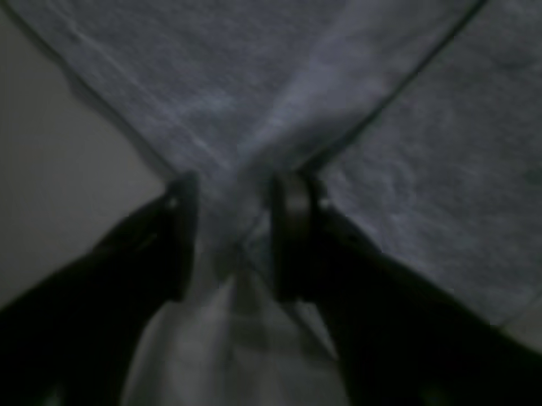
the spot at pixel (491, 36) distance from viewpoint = 122mm
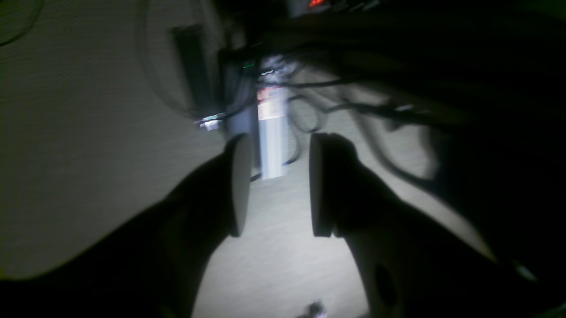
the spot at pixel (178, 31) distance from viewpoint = 539mm
